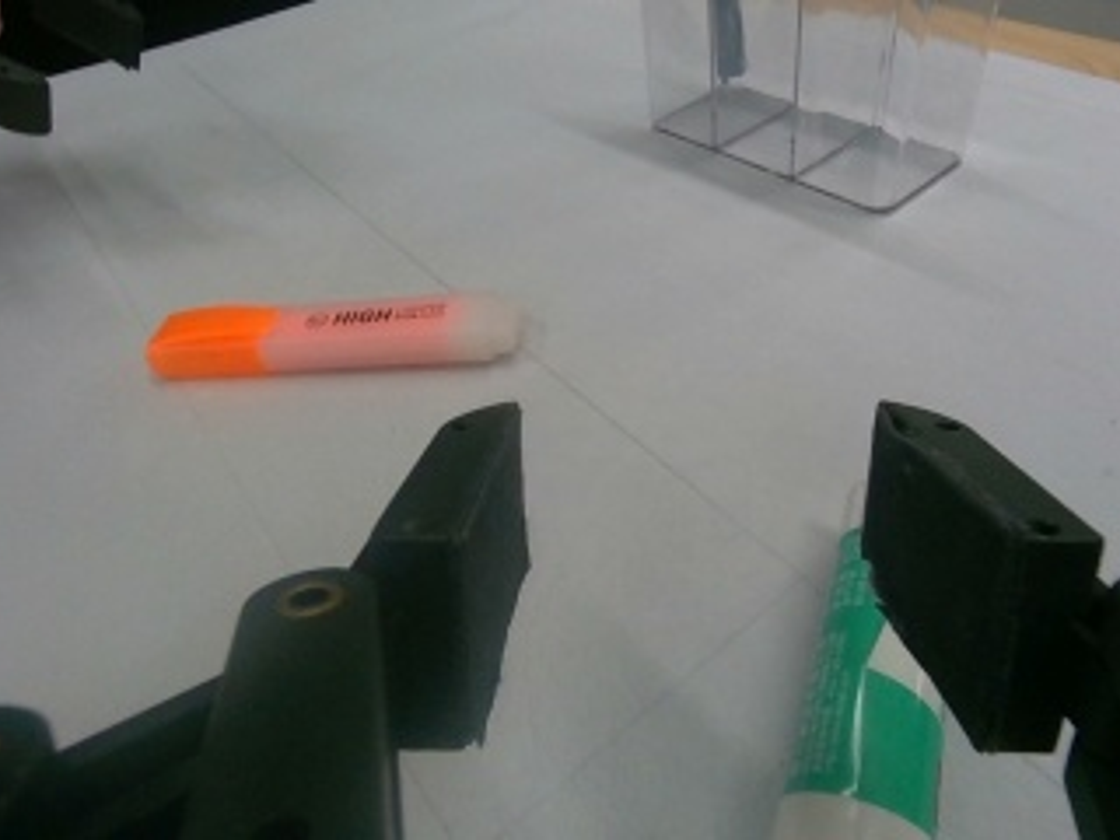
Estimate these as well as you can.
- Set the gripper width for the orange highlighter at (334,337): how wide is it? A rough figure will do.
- 2 cm
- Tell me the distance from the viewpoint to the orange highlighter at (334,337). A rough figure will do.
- 24 cm
